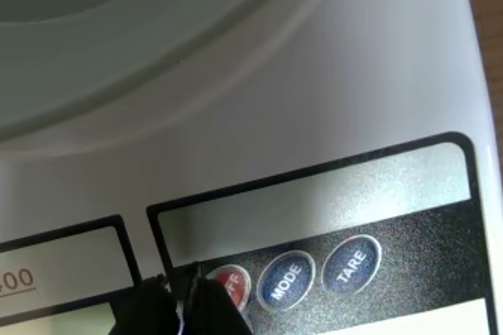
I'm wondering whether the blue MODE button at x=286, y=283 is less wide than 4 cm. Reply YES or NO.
YES
